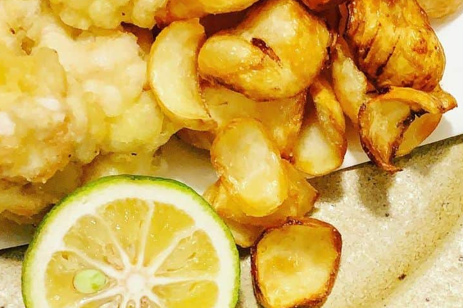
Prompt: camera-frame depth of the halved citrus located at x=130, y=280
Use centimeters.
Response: 20.8 centimetres

